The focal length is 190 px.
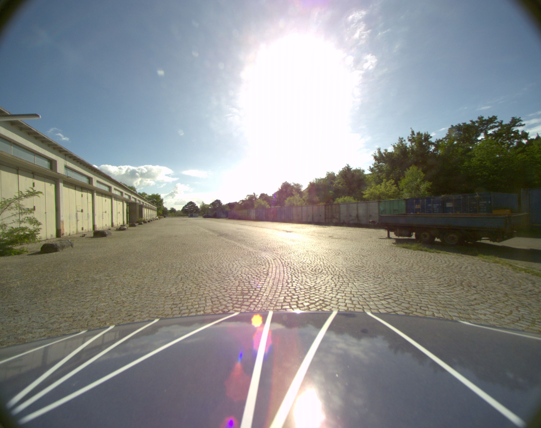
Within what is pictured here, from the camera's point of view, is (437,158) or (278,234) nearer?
(278,234)

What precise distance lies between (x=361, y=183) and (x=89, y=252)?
147ft

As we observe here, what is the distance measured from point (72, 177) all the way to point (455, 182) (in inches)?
1876

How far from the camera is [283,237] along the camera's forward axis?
44.0ft

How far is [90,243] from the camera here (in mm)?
10817

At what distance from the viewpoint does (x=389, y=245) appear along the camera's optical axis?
9.52 metres

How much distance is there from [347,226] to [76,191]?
2378 cm

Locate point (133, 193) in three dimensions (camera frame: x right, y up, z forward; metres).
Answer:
(-25.25, 4.09, 34.84)

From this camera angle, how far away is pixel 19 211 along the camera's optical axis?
7.76 metres

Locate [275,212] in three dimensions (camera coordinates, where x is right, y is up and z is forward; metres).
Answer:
(0.68, 0.66, 36.71)

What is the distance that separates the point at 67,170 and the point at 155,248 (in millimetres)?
10579

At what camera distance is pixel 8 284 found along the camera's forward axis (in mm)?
4365

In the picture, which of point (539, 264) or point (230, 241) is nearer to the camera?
point (539, 264)

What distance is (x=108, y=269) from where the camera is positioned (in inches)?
217

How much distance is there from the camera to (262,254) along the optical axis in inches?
318

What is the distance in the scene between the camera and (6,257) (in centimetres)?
662

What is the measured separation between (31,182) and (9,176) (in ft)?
4.84

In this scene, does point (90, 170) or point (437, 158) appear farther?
point (437, 158)

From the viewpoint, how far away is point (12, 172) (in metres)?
8.62

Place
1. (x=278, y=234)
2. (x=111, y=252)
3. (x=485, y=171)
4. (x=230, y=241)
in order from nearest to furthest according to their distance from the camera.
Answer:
(x=111, y=252) → (x=230, y=241) → (x=278, y=234) → (x=485, y=171)

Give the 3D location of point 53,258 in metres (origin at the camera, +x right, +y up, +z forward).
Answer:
(-7.98, -1.55, 6.96)

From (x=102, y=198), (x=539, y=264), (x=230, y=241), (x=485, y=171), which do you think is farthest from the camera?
(x=485, y=171)

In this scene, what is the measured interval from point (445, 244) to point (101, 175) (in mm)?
26680
